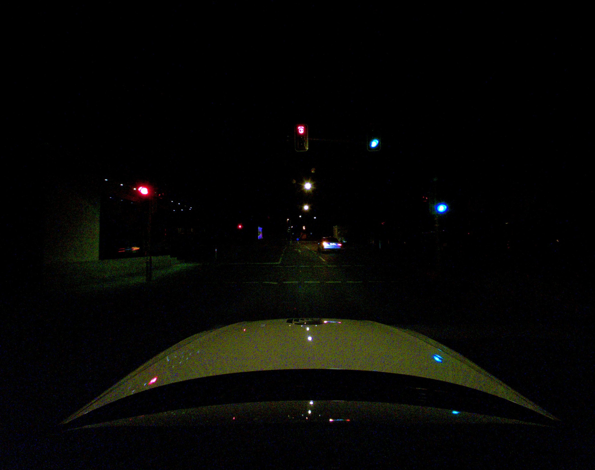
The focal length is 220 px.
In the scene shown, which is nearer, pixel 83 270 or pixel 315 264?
pixel 83 270

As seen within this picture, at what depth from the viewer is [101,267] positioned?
737 centimetres

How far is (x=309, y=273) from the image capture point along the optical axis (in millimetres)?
9098

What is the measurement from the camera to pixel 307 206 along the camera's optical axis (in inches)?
1923

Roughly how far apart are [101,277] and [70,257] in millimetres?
1214

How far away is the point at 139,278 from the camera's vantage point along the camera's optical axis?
7.82 meters

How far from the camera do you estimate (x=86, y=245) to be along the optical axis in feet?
22.7

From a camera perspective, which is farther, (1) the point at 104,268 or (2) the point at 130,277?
(2) the point at 130,277

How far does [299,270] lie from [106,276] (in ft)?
22.5

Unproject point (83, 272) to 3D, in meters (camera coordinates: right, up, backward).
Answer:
(-6.68, -1.17, -6.81)

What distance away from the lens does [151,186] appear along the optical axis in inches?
369

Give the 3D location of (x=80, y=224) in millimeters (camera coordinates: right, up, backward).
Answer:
(-6714, 281, -6756)

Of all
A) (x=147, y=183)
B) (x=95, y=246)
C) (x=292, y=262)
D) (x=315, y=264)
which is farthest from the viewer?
(x=292, y=262)

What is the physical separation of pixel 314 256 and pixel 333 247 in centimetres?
289

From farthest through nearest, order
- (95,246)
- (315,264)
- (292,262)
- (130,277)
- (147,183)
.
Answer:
(292,262) → (315,264) → (147,183) → (130,277) → (95,246)

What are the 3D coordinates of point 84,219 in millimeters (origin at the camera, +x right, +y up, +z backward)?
(-6691, 434, -6845)

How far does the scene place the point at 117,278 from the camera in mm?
7977

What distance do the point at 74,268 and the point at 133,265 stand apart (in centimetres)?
224

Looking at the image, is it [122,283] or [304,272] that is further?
[304,272]

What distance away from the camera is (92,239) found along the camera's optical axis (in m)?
7.09

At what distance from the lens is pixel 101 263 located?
739cm

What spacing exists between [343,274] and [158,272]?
7566 millimetres

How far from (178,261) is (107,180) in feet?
19.8
